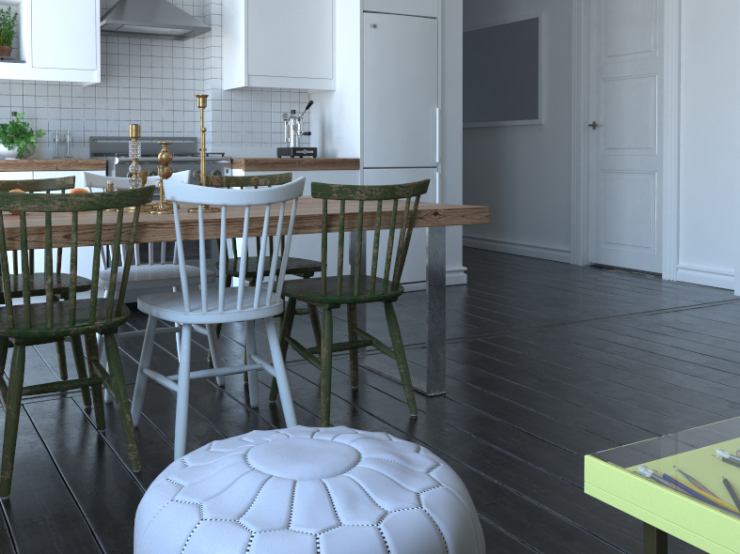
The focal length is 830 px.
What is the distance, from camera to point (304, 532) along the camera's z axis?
1.30 metres

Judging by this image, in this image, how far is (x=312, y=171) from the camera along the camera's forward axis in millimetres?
5036

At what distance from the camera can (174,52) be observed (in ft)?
17.5

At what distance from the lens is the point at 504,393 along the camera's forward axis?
3234 millimetres

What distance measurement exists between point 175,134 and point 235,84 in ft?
1.84

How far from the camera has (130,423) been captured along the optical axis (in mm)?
2452

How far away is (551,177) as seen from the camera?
694cm

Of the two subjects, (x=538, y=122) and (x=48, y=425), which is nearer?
(x=48, y=425)

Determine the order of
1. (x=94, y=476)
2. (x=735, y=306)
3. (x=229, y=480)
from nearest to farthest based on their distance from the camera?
(x=229, y=480) → (x=94, y=476) → (x=735, y=306)

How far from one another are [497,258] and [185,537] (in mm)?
5999

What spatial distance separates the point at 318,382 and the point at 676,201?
3.55 meters

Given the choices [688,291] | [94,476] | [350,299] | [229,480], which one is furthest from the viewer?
[688,291]

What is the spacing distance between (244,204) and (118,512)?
2.90 feet

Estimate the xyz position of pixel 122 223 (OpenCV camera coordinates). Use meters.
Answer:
(-0.71, -0.15, 2.37)

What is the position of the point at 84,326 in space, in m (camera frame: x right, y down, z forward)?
(-0.79, 0.13, 2.30)

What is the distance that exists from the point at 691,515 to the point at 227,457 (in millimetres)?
764

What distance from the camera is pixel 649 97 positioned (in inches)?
238

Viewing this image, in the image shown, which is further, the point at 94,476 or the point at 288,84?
the point at 288,84

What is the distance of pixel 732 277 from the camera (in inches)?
219

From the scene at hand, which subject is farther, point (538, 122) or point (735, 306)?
point (538, 122)

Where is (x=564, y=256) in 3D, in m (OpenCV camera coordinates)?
(1.60, -0.17, 6.87)

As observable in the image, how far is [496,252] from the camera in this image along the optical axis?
24.9 ft

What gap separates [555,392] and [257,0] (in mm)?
3141
